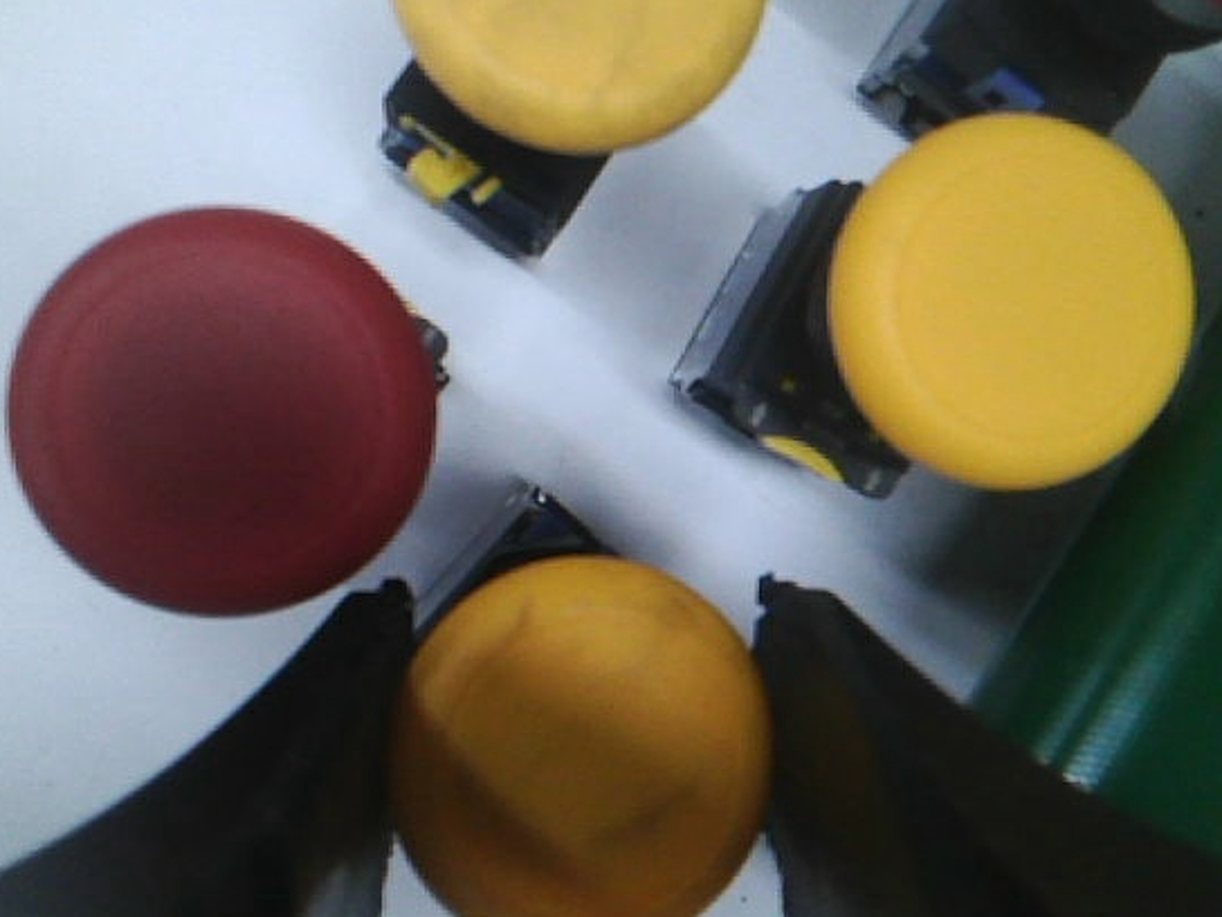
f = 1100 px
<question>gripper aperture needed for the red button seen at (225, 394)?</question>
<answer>About 3.8 centimetres.</answer>
